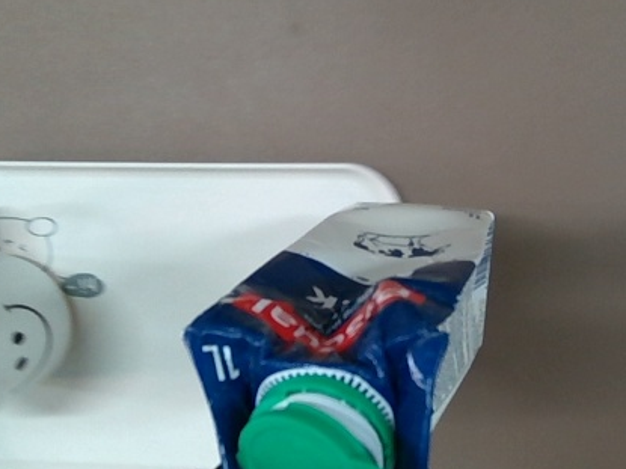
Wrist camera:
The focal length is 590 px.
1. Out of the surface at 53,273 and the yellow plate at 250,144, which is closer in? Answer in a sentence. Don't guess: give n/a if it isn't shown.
n/a
